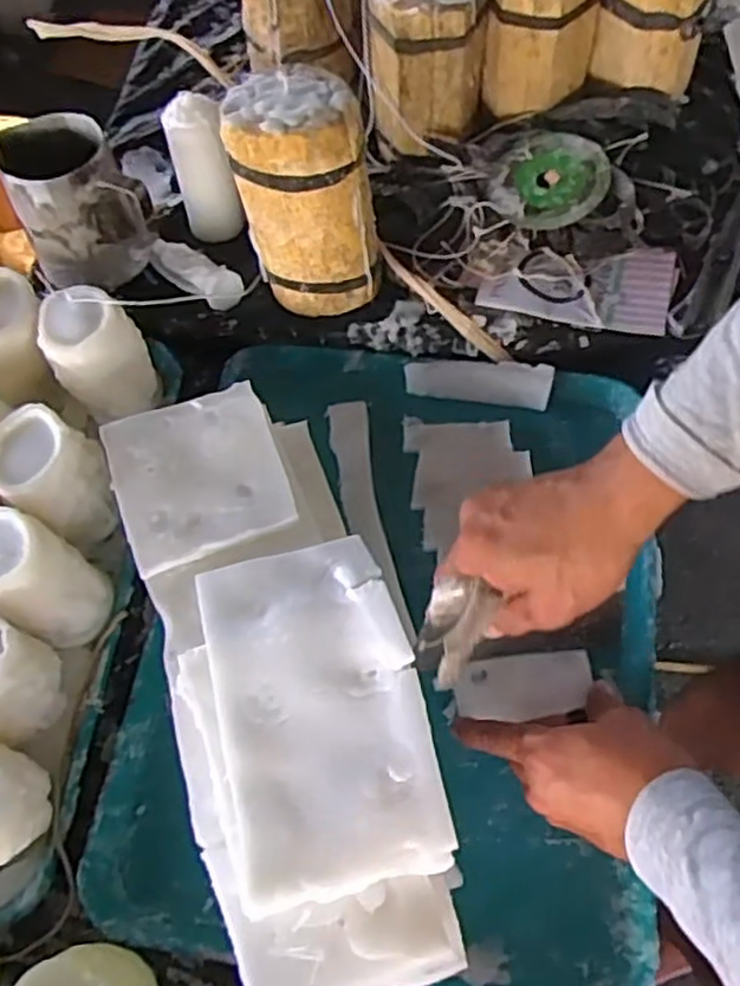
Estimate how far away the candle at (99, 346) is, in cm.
61.3
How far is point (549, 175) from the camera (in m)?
0.638
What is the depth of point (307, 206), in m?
0.540
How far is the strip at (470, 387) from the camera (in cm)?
64.1
